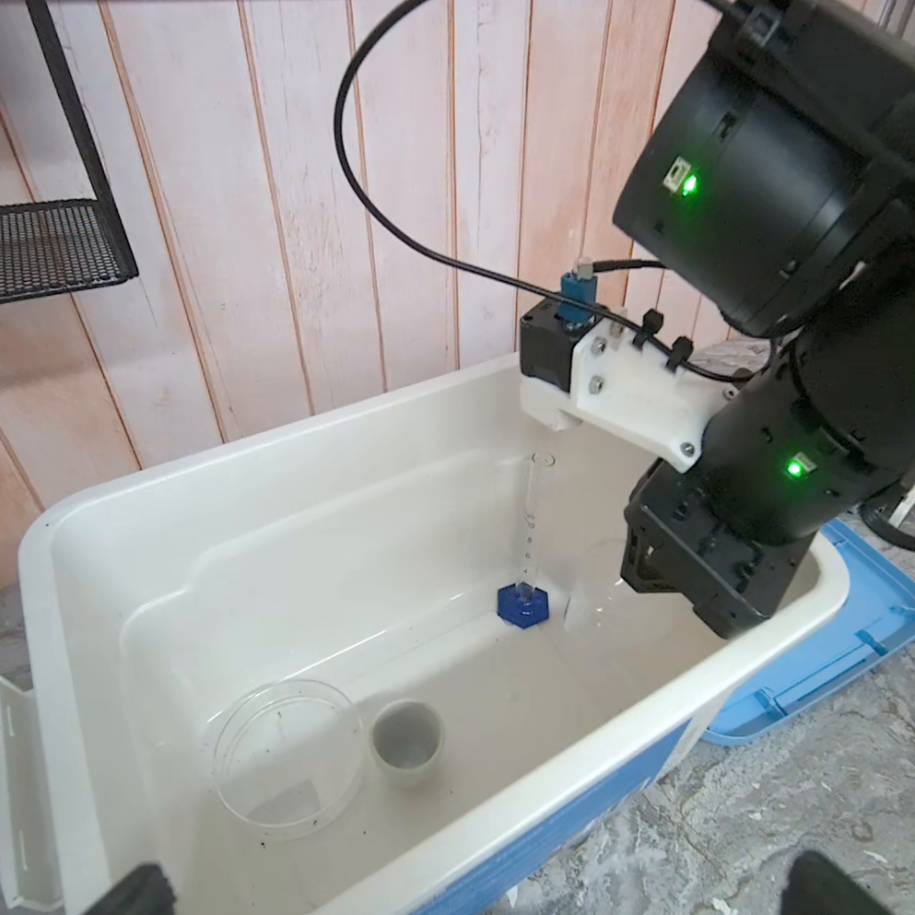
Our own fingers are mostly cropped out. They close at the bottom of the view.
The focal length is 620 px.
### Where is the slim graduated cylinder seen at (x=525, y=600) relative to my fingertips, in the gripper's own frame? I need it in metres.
Shift 0.042 metres right, 0.165 metres down and 0.342 metres forward.

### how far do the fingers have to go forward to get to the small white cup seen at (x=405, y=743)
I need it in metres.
About 0.224 metres along the axis.

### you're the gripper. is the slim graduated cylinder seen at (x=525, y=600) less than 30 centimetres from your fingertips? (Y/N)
N

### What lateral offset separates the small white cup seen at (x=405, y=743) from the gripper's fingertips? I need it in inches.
About 1.6 inches left.

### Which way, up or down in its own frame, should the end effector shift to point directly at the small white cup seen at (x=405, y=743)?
To aim directly at the small white cup seen at (x=405, y=743), the end effector must shift, in its own frame, down.

